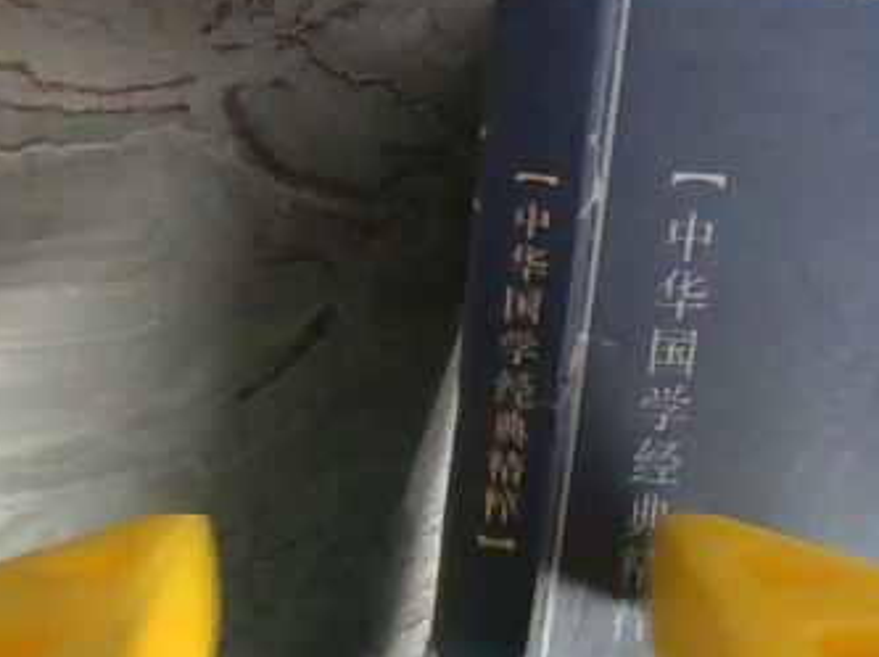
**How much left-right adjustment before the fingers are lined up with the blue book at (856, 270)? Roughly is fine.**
My estimate is 4cm to the right.

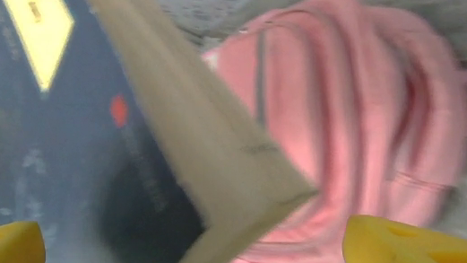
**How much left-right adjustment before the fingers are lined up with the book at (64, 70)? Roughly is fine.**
My estimate is 4cm to the left.

